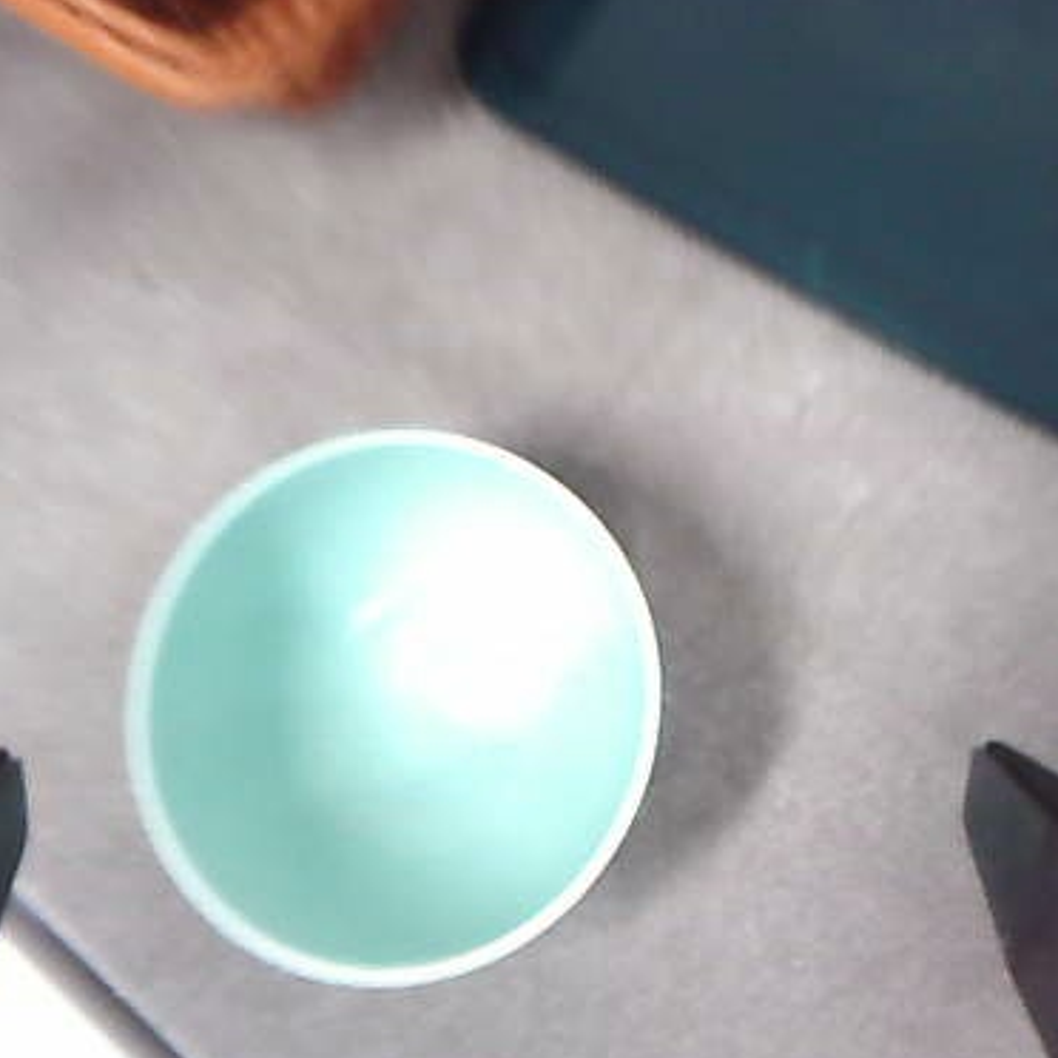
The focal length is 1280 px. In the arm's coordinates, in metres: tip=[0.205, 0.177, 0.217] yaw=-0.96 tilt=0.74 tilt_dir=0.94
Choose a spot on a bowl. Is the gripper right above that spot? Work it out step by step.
Bowl: pixel (393, 706)
Spot straight below the gripper: (724, 863)
Error right in the image ~ -0.081 m
Error up in the image ~ 0.037 m
Image right, in the arm's axes = (cos(yaw), sin(yaw)) = (cos(-0.96), sin(-0.96)) = (0.574, -0.819)
Image up, in the arm's axes = (-sin(yaw), cos(yaw)) = (0.819, 0.574)
Move = error right * image right + error up * image up = -0.081 * (0.574, -0.819) + 0.037 * (0.819, 0.574) = (-0.016, 0.088) m
New position = tip + move = (0.205, 0.177) + (-0.016, 0.088) = (0.189, 0.265) m
Distance to move = sqrt((-0.016)**2 + 0.088**2) = 0.089 m
Lined up (within 0.02 m)? 0.089 >= 0.02, so no
